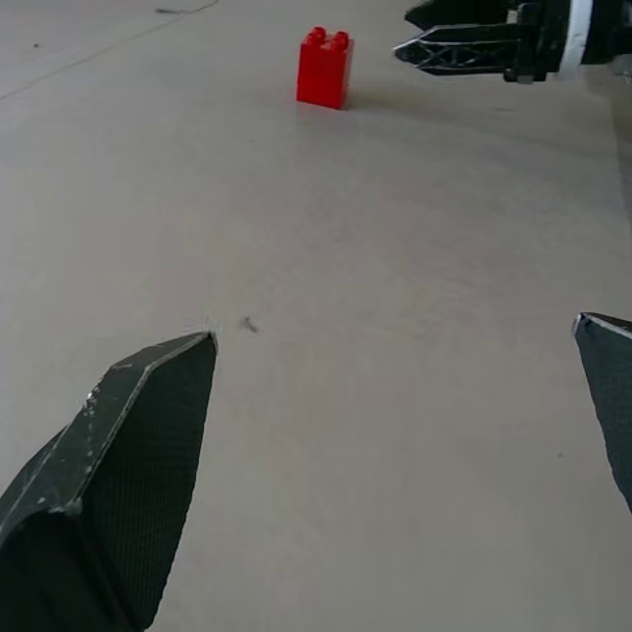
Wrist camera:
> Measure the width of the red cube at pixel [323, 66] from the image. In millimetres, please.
34 millimetres
